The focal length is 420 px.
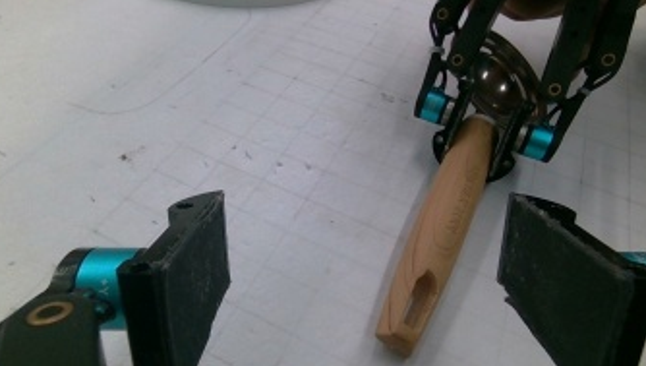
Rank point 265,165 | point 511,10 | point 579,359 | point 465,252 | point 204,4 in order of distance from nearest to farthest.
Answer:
point 579,359
point 465,252
point 265,165
point 511,10
point 204,4

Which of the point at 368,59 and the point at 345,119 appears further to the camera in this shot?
the point at 368,59

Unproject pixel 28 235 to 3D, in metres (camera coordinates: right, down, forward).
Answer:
(-0.122, 0.022, 0.170)

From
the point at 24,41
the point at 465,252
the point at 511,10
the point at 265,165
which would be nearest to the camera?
the point at 465,252

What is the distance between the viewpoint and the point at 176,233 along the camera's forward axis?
8.1cm

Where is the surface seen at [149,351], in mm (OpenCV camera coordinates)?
(-29, 28, 69)

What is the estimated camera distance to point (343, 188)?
0.655 feet

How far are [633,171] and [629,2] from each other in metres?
0.10

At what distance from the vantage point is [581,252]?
2.94 inches

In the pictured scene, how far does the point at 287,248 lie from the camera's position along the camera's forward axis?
176 mm

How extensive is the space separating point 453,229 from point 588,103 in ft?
0.53

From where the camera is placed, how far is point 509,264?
10.2 cm

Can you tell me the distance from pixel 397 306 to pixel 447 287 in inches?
1.29

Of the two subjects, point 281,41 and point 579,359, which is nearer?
point 579,359

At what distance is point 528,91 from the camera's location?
7.62 inches

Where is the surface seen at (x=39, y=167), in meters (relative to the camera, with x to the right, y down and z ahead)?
(-0.132, -0.007, 0.194)

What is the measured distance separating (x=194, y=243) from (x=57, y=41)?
247 millimetres

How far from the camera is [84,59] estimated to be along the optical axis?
0.25 metres

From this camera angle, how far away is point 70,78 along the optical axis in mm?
238

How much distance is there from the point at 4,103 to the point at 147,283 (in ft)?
0.70

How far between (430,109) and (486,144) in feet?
0.10

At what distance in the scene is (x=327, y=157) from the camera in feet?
0.70

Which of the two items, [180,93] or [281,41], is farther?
[281,41]
